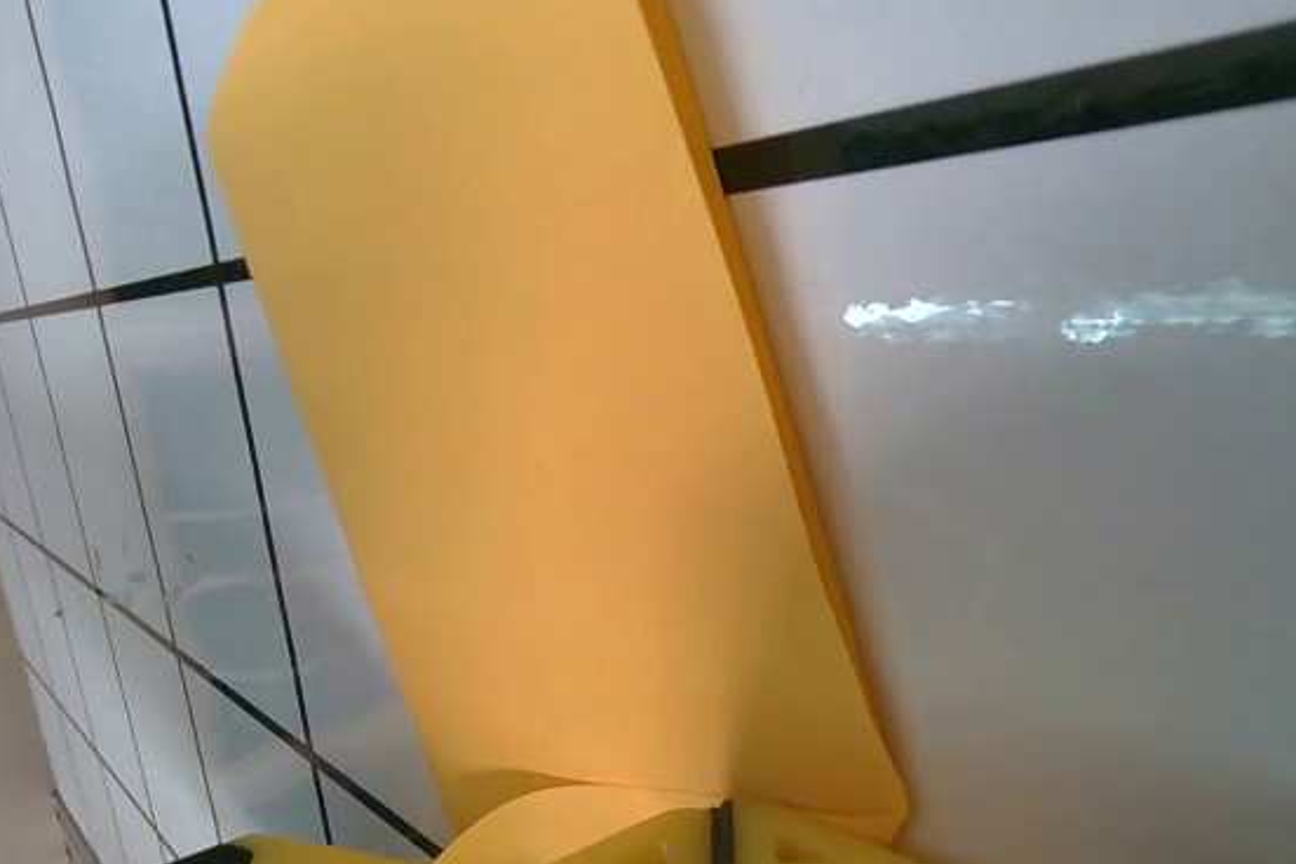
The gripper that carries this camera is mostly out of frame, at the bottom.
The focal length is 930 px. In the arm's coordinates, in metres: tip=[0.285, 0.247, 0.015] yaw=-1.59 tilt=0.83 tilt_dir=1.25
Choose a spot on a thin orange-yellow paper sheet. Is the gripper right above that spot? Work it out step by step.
Thin orange-yellow paper sheet: pixel (461, 156)
Going straight down, the gripper lands at: (754, 841)
Gap right in the image ≈ -0.038 m
Gap up in the image ≈ 0.070 m
Image right, in the arm's axes = (cos(yaw), sin(yaw)) = (cos(-1.59), sin(-1.59)) = (-0.019, -1.000)
Image up, in the arm's axes = (-sin(yaw), cos(yaw)) = (1.000, -0.019)
Move = gap right * image right + gap up * image up = -0.038 * (-0.019, -1.000) + 0.070 * (1.000, -0.019) = (0.071, 0.037) m
New position = tip + move = (0.285, 0.247) + (0.071, 0.037) = (0.356, 0.284) m
Length of the move = sqrt(0.071^2 + 0.037^2) = 0.080 m
Lined up (within 0.02 m)? 0.080 >= 0.02, so no
